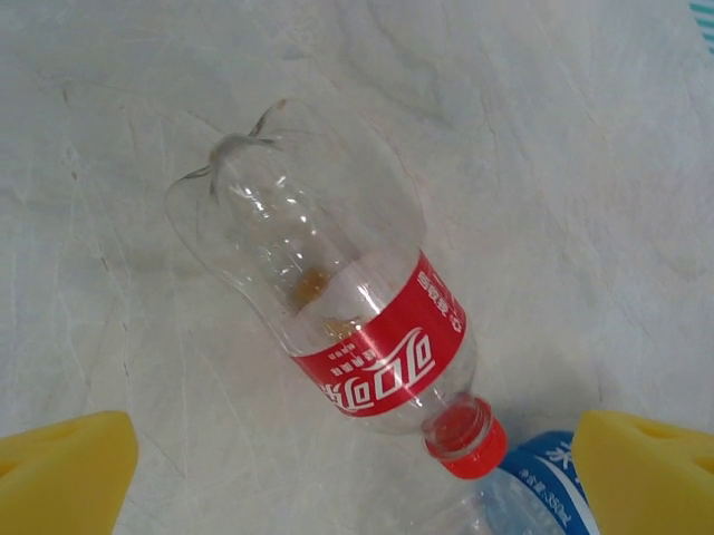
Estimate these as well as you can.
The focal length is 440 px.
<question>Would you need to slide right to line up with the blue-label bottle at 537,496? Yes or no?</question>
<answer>yes</answer>
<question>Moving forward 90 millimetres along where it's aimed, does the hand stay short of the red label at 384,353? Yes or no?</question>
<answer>no</answer>
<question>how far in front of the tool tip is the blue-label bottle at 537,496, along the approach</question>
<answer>55 millimetres</answer>
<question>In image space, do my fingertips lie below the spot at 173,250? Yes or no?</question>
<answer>yes</answer>
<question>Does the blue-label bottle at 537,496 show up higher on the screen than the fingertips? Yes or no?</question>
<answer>no</answer>
